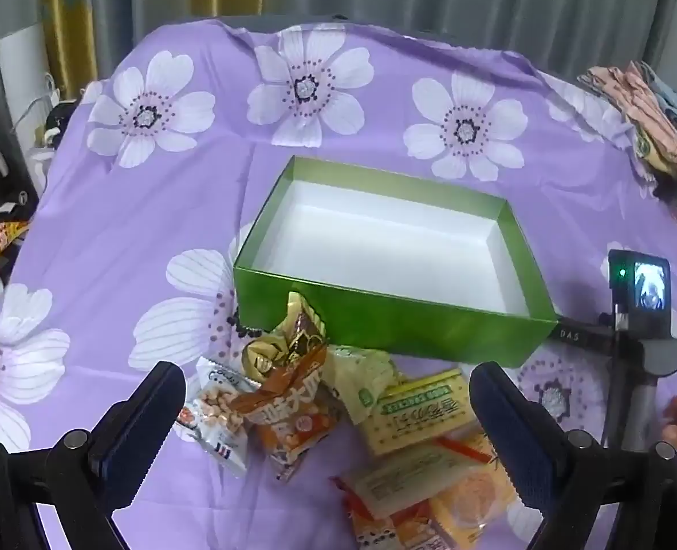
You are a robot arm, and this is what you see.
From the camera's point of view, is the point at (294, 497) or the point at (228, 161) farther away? The point at (228, 161)
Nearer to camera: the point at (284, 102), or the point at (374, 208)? The point at (374, 208)
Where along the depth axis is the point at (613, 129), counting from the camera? 20.7 in
